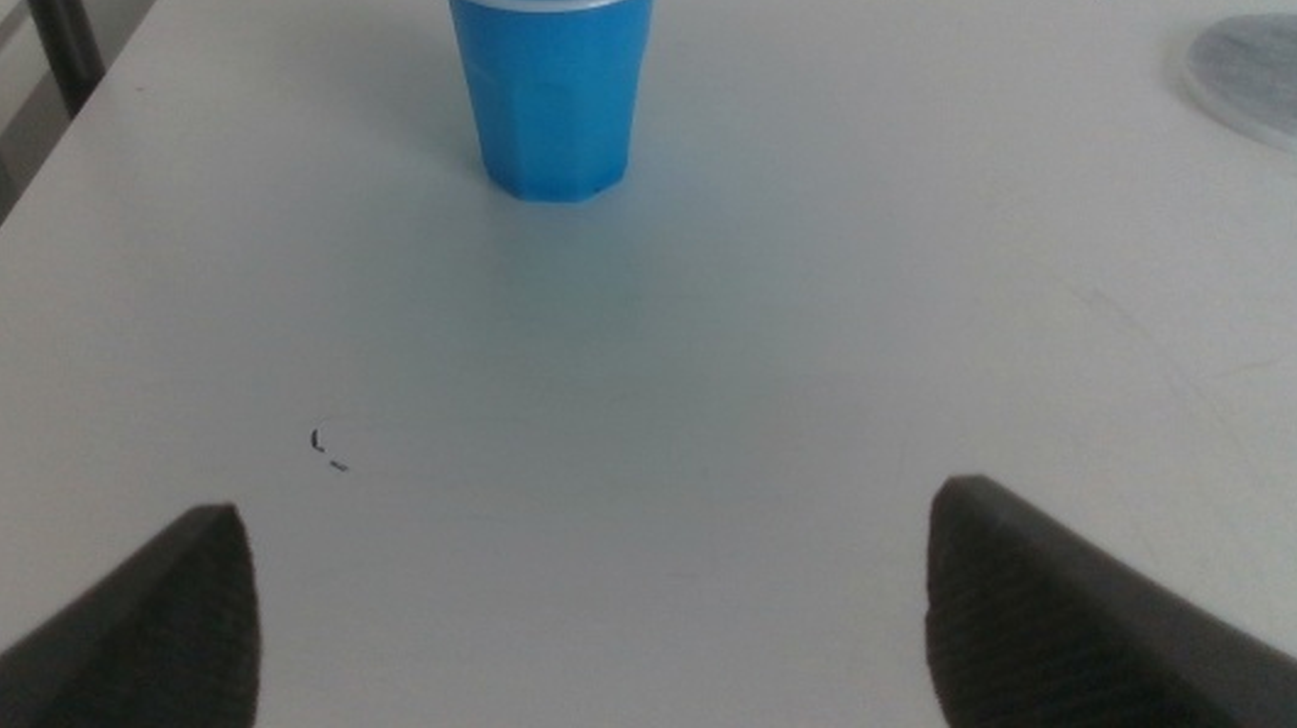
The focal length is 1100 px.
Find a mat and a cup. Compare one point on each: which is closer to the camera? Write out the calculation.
Mat: at (1276, 79), depth: about 40.5 cm
Cup: at (545, 50), depth: about 32.6 cm
Compare the depths: 32.6 < 40.5
Closer: cup
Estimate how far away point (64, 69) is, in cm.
43.7
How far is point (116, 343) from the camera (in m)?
0.327
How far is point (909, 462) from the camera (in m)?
0.284
